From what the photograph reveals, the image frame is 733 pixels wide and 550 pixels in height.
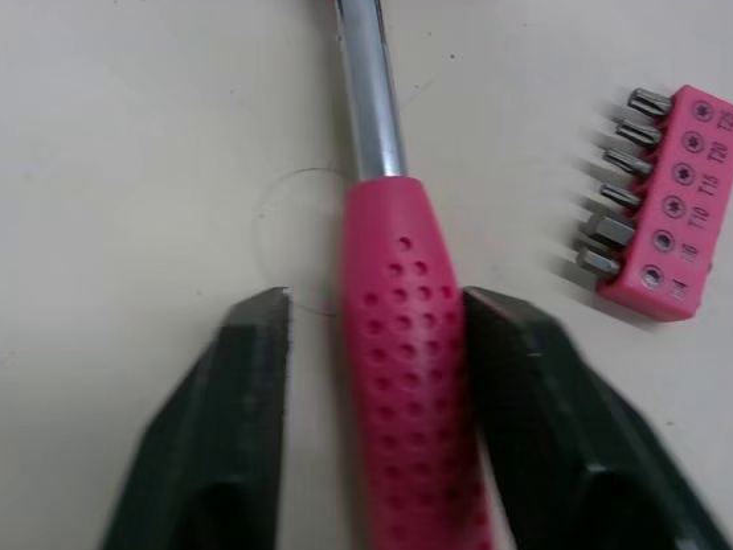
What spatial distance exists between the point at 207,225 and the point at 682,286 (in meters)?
0.092

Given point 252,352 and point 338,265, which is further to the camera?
point 338,265

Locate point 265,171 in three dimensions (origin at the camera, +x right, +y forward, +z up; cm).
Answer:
(-2.0, 10.2, 2.1)

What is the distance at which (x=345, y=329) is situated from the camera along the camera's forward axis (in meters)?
0.093

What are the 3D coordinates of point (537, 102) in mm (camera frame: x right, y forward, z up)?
(36, 109, 37)

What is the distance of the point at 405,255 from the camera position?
0.090m

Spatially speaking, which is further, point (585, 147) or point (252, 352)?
point (585, 147)

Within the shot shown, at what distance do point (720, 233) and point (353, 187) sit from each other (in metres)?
0.077

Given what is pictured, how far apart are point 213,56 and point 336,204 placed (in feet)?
0.136

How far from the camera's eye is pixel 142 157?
0.333 feet

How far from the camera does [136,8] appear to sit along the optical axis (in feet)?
0.352

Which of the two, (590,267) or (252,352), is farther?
(590,267)

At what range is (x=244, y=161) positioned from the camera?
10.2 centimetres

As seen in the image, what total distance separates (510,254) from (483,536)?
0.051 meters

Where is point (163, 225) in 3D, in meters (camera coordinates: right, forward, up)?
(-0.040, 0.099, 0.010)

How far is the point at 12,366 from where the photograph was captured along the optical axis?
0.092 meters

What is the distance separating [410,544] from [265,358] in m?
0.039

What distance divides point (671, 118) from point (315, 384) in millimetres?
88

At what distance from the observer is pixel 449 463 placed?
8.2cm

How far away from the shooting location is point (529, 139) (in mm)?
107

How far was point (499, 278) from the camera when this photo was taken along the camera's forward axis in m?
0.100
